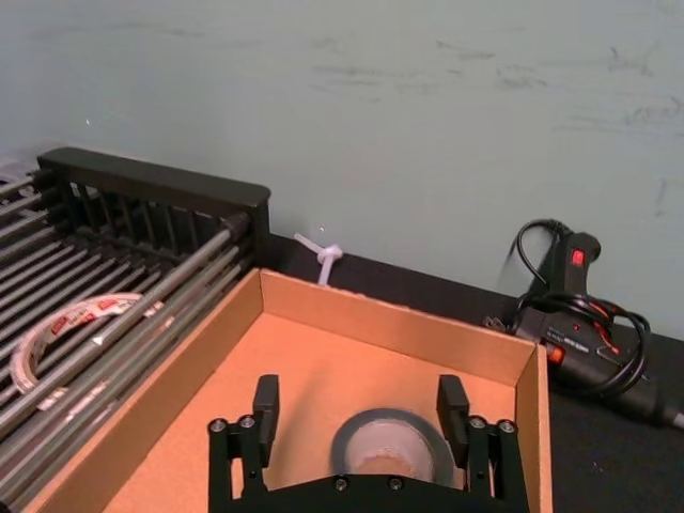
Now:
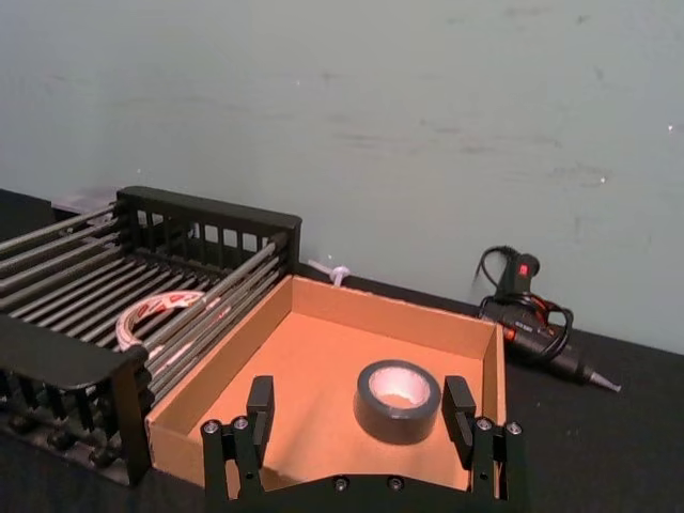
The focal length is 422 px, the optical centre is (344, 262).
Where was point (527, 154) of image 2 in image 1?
[594, 89]
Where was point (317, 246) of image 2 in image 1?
[303, 215]
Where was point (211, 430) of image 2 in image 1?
on the gripper
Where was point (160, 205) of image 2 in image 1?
[94, 176]
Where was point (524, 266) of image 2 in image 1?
[578, 253]
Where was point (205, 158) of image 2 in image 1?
[159, 106]
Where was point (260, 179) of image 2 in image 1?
[227, 131]
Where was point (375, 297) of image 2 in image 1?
[370, 301]
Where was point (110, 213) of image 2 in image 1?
[30, 186]
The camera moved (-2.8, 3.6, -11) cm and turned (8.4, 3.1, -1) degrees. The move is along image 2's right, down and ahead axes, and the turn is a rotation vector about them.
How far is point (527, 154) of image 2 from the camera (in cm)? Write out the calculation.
Match in image 1: (594, 89)
Lens distortion: small
With the camera's turn undone = (594, 89) rotated by (-8.4, -3.1, 1) degrees = (556, 165)
Parallax in x = 556 - 527 = 29 px
Pixels from centre = 556 - 344 = 212 px
Depth = (focal length * move right - pixels from centre * move ahead) / parallax = (422 * (-2.8) - 212 * (-11)) / 29 = (-1181.6 - (-2332)) / 29 = 1150.4 / 29 = 39.7 cm
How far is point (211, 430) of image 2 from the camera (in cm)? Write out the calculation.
Match in image 1: it moves with the camera, so can't triangulate
Depth: about 15.2 cm
